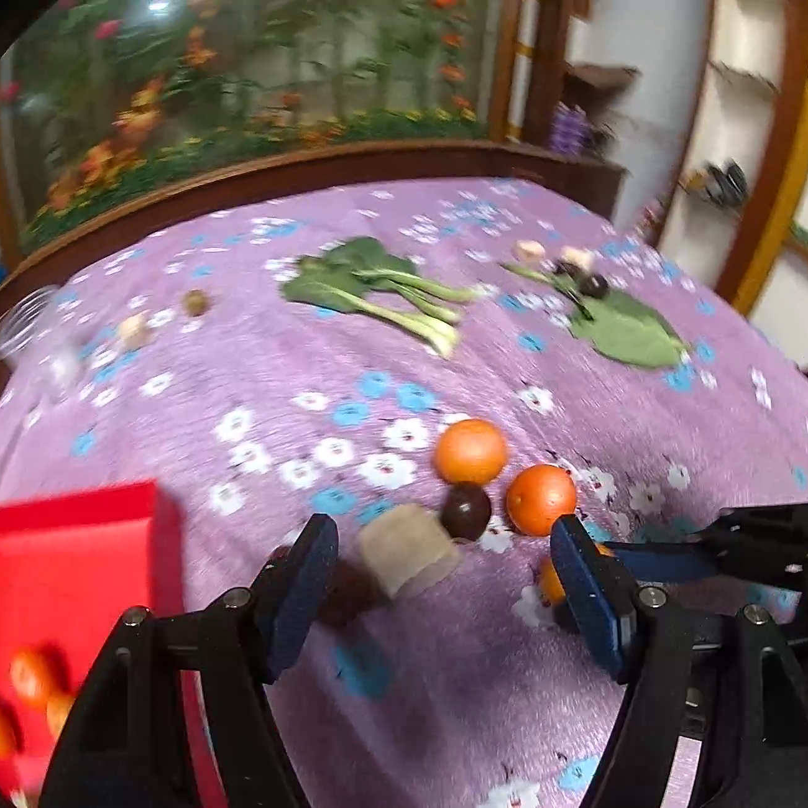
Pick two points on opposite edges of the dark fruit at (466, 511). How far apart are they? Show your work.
Actual size ≈ 2.3 cm
Edge pixels: (443, 501), (488, 522)
Size in pixels = √((488 − 443)² + (522 − 501)²) = 50 px
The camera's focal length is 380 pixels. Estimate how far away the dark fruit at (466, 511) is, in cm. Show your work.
Distance = focal length × actual size / size in pixels = 380 × 2.3 / 50 = 17.5 cm
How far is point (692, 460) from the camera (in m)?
0.216
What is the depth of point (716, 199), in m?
0.870
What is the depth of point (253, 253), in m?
0.361
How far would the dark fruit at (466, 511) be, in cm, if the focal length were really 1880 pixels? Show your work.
Distance = focal length × actual size / size in pixels = 1880 × 2.3 / 50 = 86.5 cm
